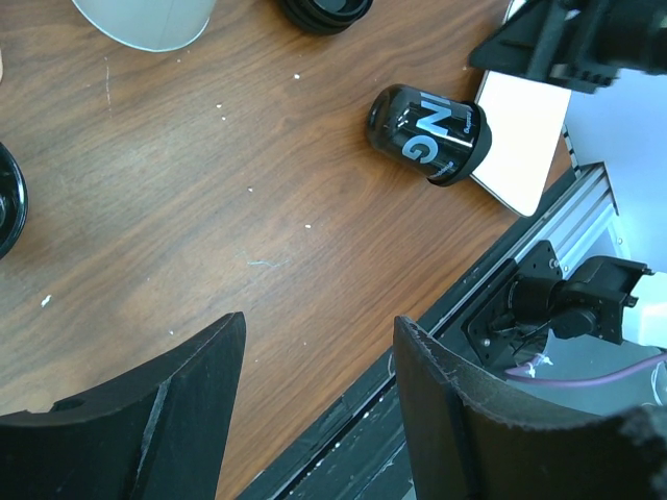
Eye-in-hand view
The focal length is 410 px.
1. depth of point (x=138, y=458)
Roughly 6.8 centimetres.
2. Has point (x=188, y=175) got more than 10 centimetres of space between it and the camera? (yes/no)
Yes.
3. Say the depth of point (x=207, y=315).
Roughly 34.2 centimetres.
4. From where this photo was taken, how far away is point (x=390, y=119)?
Roughly 37.1 centimetres.
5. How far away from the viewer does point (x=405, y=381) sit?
Roughly 12.2 centimetres.
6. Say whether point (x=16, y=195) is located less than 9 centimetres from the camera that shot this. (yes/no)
No.
